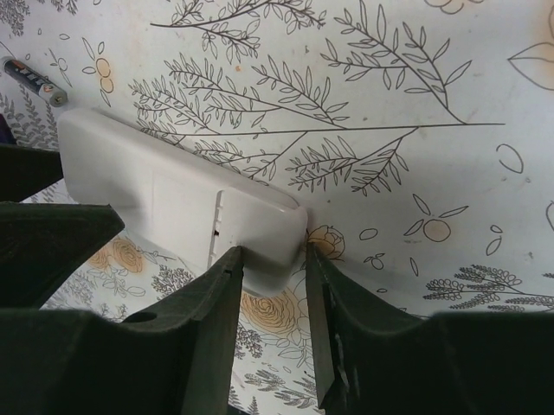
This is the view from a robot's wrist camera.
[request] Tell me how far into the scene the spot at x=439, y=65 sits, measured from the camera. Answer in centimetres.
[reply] 10.2 centimetres.
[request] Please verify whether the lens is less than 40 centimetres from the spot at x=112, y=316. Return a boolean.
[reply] True
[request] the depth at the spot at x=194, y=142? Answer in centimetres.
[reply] 15.9 centimetres.
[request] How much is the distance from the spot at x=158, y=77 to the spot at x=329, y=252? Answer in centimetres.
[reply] 11.0 centimetres.
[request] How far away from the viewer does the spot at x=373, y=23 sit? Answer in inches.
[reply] 4.2 inches.
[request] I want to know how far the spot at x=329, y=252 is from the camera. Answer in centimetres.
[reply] 15.0 centimetres.
